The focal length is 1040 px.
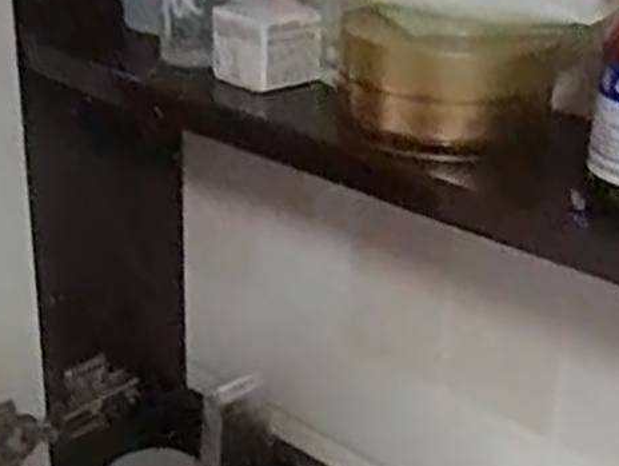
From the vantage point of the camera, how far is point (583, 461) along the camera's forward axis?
0.537 meters

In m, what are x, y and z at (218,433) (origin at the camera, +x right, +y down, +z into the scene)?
(-0.057, 0.127, 0.667)

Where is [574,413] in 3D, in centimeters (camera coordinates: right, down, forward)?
(13.6, 9.3, 52.8)

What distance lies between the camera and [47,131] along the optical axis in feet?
1.887

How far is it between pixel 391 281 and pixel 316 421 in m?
0.117

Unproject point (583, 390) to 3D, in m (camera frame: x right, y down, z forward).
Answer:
(0.138, 0.080, 0.518)

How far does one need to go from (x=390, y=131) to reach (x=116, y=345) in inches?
12.91

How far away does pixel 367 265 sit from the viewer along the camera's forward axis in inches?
24.58

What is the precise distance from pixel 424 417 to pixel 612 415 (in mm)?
170

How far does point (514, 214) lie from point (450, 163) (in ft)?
0.144

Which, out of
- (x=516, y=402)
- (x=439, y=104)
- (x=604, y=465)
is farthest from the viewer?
(x=516, y=402)

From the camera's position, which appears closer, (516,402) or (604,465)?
(604,465)

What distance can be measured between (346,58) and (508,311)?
229 millimetres

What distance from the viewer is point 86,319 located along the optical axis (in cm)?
68.4

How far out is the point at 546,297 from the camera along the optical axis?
1.947 ft

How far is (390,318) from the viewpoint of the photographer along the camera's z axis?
2.099 feet

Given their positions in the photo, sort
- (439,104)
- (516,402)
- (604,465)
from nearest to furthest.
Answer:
(439,104) < (604,465) < (516,402)

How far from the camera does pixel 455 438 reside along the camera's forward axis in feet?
2.154

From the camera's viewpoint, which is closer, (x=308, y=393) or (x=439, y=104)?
(x=439, y=104)

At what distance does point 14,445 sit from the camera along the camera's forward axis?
2.146 feet

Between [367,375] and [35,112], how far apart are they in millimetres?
256

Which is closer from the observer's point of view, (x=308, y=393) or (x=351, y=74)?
(x=351, y=74)

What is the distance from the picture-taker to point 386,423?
67.1 centimetres
